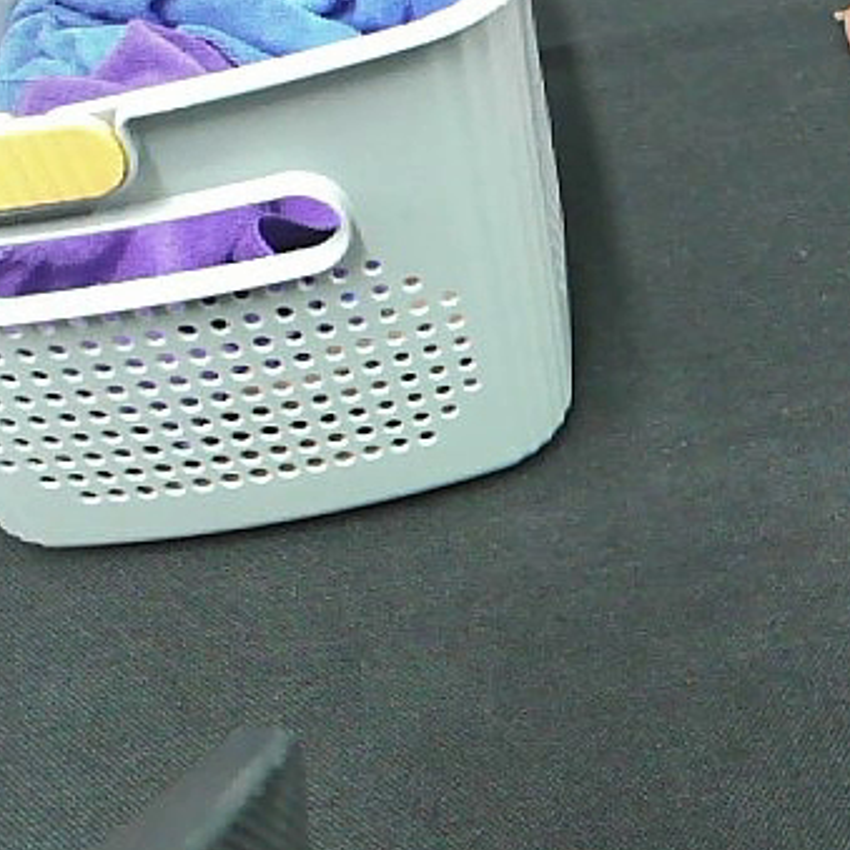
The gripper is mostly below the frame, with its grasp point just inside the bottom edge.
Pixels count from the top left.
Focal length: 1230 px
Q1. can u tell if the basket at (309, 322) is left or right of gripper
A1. Left

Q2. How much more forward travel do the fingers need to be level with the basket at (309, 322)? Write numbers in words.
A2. Twenty-nine centimetres

